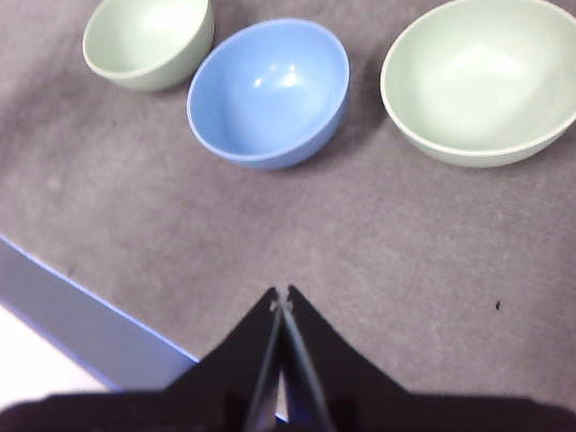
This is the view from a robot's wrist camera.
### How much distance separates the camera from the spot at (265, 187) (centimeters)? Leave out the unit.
41.2

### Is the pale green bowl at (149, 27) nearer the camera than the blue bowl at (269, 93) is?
Nope

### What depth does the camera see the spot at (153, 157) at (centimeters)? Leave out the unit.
46.3

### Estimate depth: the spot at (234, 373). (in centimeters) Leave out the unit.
8.5

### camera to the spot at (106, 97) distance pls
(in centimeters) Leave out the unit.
51.8

